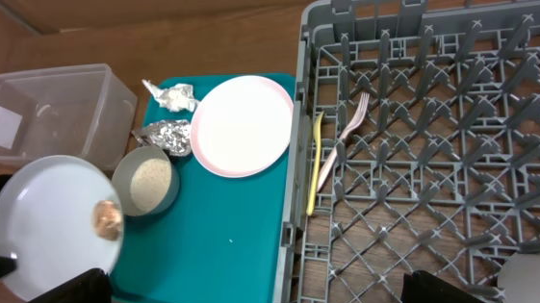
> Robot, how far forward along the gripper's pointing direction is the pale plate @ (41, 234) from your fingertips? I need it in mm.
268 millimeters
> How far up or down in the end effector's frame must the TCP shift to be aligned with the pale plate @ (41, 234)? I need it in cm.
17.7 centimeters down
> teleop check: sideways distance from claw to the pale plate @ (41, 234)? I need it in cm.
28.8 centimeters to the left
